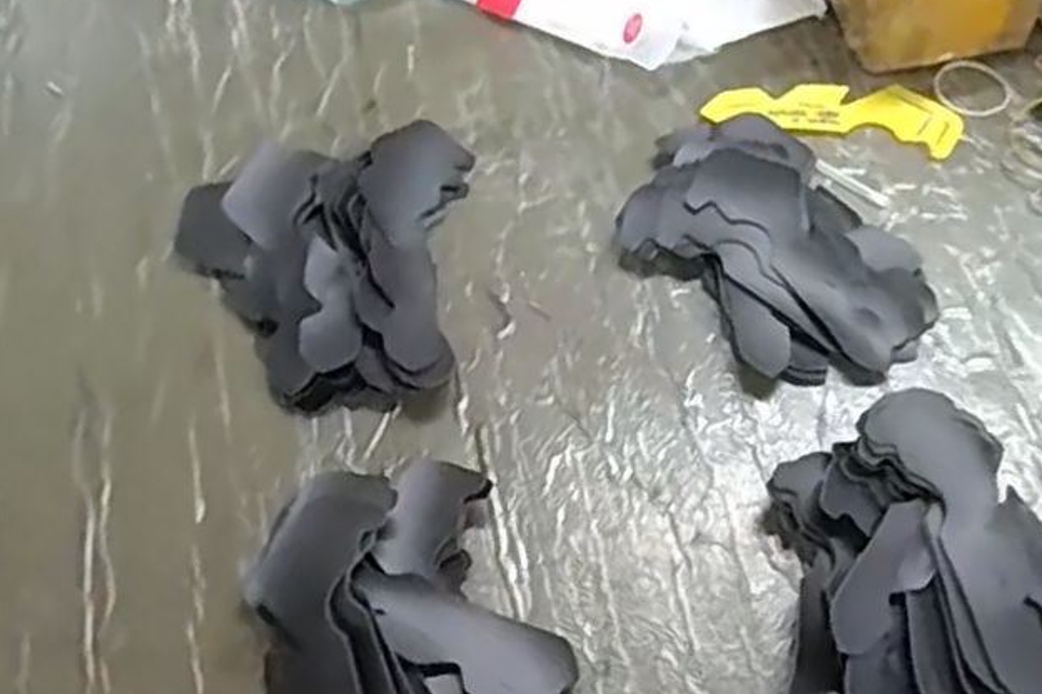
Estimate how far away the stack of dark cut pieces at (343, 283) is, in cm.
54.2
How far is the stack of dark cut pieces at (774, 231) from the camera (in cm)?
55.9
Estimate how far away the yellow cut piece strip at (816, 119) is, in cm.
62.4
